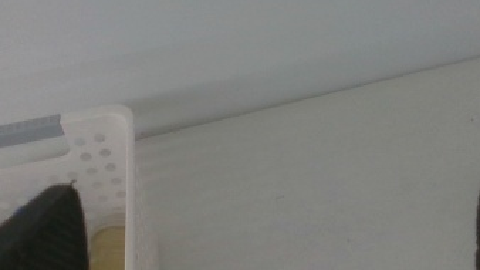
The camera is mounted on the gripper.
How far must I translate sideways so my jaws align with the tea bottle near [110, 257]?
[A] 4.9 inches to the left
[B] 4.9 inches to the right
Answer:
A
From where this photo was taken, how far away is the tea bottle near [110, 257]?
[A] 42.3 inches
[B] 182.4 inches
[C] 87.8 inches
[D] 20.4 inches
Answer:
D
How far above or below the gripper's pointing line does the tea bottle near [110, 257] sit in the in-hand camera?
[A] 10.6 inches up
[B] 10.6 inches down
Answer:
B
